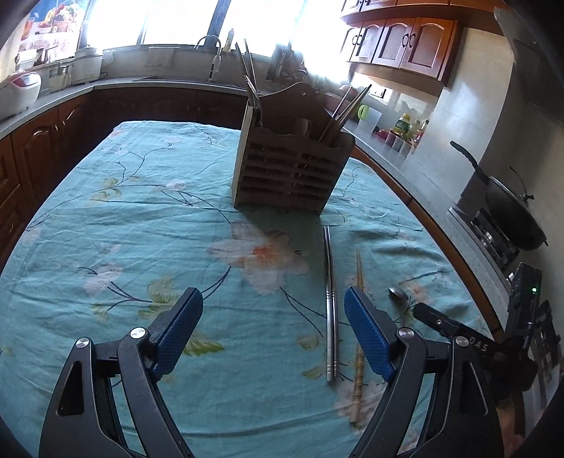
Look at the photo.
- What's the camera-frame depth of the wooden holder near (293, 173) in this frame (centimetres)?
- Estimated at 28.0 centimetres.
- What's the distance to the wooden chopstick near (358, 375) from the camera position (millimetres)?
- The camera is 159 millimetres from the wooden chopstick near (358, 375).
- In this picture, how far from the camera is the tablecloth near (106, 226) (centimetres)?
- Depth: 20.1 centimetres.
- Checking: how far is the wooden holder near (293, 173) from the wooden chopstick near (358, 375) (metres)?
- The distance is about 0.249 metres.
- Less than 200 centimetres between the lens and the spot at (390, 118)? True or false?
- True.
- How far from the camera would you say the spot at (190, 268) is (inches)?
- Looks like 7.9 inches.
